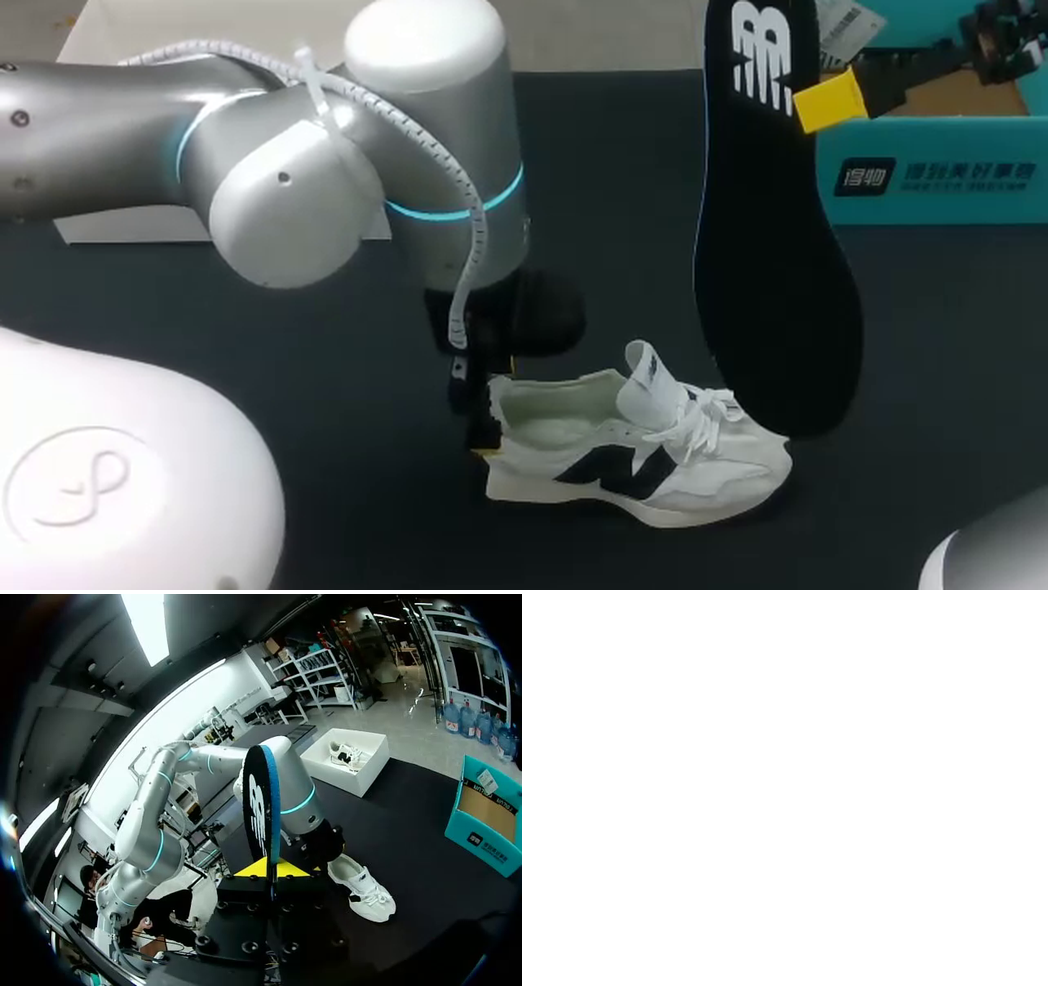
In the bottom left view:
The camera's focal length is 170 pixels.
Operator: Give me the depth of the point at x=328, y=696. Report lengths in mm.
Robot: 3826 mm from the camera.
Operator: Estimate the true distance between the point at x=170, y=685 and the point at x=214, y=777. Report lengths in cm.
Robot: Close to 357.3 cm.
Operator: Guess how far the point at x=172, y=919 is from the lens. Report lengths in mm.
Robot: Roughly 1035 mm from the viewpoint.
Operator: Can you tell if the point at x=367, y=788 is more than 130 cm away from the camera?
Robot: No.
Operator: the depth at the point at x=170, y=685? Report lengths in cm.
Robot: Somewhere near 321.5 cm.
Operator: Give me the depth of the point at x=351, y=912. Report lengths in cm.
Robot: Somewhere near 40.2 cm.
